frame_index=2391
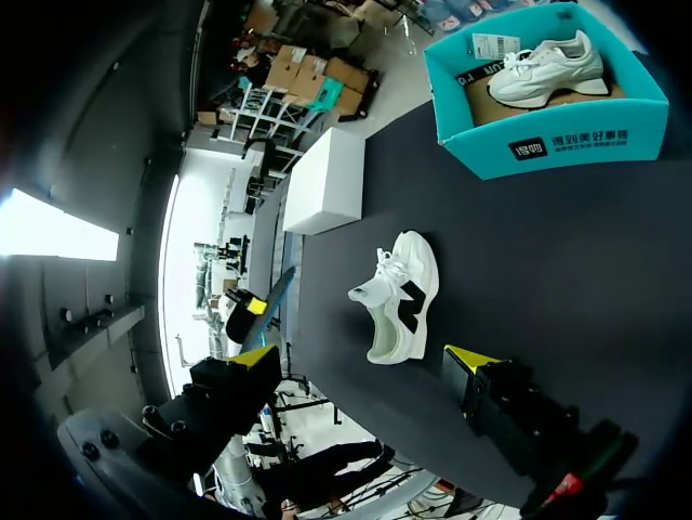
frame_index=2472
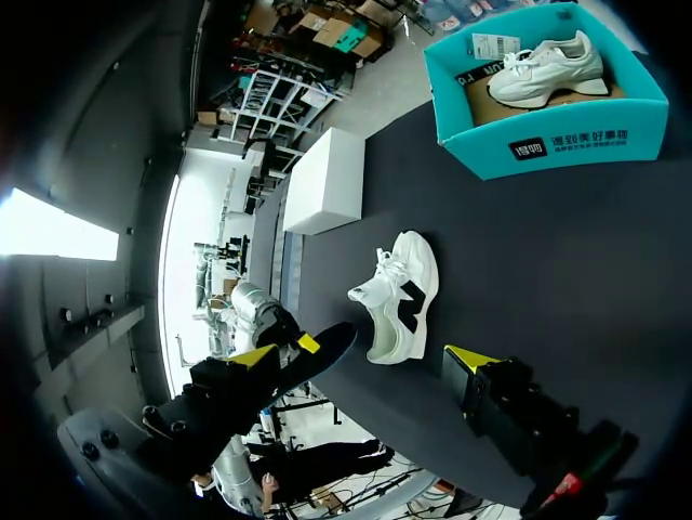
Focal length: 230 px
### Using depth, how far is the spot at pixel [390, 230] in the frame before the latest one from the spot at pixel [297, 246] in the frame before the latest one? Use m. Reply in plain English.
The 3D distance between the spot at pixel [390, 230] in the frame before the latest one and the spot at pixel [297, 246] in the frame before the latest one comes to 0.704 m.

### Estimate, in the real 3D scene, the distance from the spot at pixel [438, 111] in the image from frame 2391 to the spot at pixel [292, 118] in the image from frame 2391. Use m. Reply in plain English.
Between the spot at pixel [438, 111] in the image from frame 2391 and the spot at pixel [292, 118] in the image from frame 2391, the distance is 4.442 m.

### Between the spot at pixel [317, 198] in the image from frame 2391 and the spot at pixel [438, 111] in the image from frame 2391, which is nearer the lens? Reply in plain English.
Measured from the camera, the closer of the spot at pixel [438, 111] in the image from frame 2391 and the spot at pixel [317, 198] in the image from frame 2391 is the spot at pixel [438, 111] in the image from frame 2391.

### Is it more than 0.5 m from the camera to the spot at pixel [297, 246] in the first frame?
yes

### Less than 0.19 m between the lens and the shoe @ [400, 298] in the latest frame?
no

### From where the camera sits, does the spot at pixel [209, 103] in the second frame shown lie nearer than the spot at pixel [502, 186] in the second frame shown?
no

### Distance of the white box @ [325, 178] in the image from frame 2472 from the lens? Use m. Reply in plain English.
Looking through the camera, the white box @ [325, 178] in the image from frame 2472 is about 0.630 m away.

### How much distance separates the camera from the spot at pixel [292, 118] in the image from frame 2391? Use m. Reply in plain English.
Measured from the camera, the spot at pixel [292, 118] in the image from frame 2391 is 3.576 m away.

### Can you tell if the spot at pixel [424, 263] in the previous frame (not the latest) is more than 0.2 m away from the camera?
yes

